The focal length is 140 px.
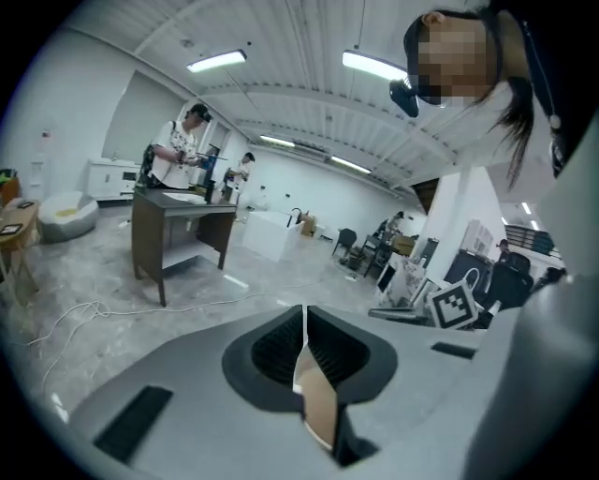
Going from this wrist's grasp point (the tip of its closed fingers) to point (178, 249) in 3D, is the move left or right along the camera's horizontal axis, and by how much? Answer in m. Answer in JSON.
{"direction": "left", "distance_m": 1.134}

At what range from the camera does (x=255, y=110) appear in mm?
2650

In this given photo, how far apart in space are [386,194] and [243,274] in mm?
4910

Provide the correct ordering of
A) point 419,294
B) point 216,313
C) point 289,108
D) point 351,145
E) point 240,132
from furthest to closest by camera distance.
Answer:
point 240,132 > point 351,145 > point 289,108 > point 419,294 > point 216,313

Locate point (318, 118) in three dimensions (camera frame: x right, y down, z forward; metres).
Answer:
(0.376, -2.536, 2.471)

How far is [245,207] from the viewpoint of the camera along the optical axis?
16.031 feet

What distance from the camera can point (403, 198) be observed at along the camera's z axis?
13.328 feet

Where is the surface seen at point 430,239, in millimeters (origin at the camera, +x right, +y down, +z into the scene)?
(2333, 36, 2006)

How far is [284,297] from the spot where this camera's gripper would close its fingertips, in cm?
140.4

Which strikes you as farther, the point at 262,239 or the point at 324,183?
the point at 324,183

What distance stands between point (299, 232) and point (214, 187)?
90.48 inches

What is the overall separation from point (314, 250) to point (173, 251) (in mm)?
2698

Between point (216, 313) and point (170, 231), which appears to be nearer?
point (216, 313)

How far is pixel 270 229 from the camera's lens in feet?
6.647

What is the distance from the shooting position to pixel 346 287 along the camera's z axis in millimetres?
2084

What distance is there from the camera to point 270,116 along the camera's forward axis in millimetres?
2844

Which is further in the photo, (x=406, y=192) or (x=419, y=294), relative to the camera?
(x=406, y=192)

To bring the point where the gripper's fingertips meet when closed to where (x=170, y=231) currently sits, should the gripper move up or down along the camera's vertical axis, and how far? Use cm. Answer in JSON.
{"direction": "up", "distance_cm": 11.2}

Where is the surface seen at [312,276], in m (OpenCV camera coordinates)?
(0.166, 0.576, 2.059)

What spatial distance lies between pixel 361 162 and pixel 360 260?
2.625 metres

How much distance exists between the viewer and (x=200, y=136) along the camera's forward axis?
2.838m

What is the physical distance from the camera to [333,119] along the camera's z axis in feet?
7.682

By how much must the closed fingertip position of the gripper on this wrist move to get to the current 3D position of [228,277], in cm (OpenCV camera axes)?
(-75.9, 35.8, 123.7)

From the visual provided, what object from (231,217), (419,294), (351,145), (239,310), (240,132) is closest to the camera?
(239,310)

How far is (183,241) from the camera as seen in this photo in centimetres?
119.8

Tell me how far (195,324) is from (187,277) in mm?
536

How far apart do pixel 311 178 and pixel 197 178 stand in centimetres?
355.9
